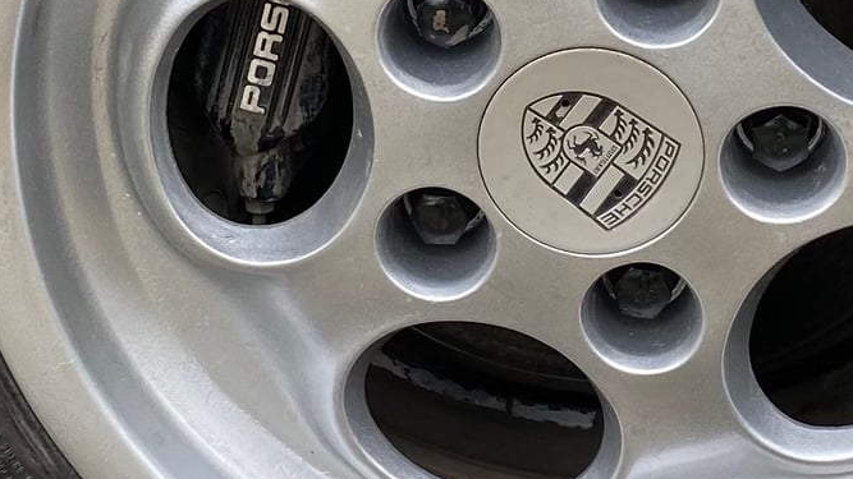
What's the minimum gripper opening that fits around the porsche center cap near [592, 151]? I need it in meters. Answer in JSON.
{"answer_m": 0.077}

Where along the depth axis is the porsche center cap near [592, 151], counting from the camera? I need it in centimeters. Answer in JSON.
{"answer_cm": 97.1}

